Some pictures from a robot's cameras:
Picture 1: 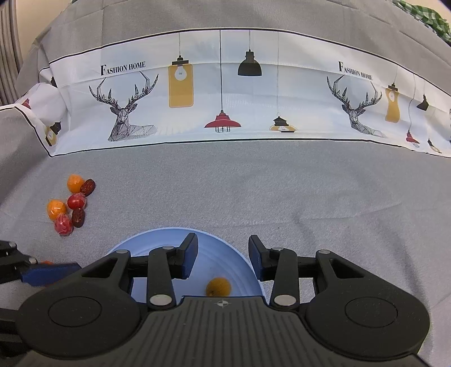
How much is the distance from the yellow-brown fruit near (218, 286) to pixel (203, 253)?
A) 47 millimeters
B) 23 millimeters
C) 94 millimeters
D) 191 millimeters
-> A
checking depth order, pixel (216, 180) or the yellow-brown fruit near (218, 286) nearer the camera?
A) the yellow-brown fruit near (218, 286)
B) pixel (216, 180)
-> A
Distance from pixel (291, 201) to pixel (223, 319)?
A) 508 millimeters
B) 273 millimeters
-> B
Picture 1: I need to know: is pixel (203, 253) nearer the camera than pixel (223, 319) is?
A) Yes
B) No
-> B
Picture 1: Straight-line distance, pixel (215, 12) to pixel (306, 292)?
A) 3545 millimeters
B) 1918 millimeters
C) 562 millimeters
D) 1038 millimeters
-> C
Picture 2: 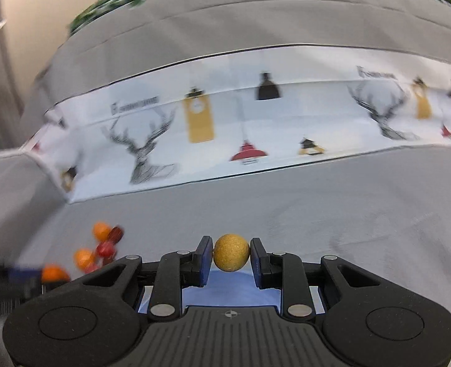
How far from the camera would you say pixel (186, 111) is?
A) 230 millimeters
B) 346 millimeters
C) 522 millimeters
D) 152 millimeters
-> C
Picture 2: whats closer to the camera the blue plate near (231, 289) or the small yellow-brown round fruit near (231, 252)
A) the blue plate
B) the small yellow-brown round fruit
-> B
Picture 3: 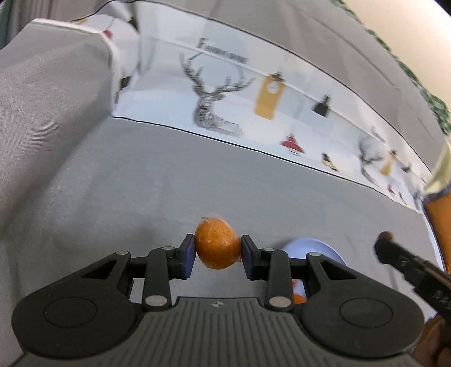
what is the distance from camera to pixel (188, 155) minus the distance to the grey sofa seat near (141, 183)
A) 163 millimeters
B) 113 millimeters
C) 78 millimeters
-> C
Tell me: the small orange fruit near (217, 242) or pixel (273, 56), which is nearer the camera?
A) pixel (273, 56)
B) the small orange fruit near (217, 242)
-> B
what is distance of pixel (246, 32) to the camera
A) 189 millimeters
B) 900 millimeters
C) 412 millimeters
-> C
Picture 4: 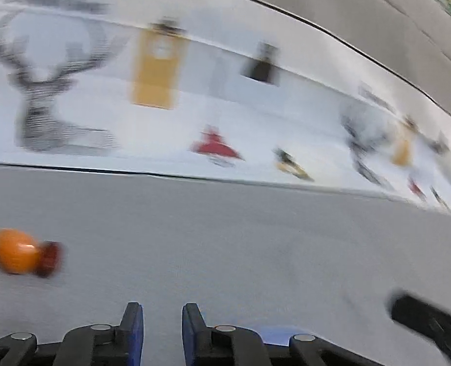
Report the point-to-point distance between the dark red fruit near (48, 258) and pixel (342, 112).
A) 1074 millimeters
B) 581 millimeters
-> B
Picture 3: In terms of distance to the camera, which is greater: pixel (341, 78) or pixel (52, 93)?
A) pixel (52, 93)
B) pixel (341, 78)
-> B
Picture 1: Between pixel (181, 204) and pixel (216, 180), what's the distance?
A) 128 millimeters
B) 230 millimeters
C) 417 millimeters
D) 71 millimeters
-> D
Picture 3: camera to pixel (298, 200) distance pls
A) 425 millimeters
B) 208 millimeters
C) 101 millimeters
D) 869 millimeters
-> A
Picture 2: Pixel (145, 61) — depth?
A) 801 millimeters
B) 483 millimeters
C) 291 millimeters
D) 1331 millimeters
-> B
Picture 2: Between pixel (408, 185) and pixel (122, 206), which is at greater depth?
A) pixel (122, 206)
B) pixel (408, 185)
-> A
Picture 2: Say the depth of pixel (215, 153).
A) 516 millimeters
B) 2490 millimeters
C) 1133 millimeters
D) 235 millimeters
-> A
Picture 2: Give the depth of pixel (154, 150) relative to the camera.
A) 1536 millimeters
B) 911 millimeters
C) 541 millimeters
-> C
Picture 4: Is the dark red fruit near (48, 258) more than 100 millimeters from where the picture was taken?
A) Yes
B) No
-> A
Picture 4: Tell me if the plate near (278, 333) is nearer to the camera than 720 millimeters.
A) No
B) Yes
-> B
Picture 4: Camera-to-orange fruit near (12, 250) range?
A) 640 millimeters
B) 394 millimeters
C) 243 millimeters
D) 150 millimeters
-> C
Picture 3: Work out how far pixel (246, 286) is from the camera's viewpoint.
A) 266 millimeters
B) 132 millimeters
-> A
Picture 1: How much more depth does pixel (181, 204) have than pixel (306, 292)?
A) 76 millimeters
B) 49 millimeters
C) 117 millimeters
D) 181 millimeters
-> C
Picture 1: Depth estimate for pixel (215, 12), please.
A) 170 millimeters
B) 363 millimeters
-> B
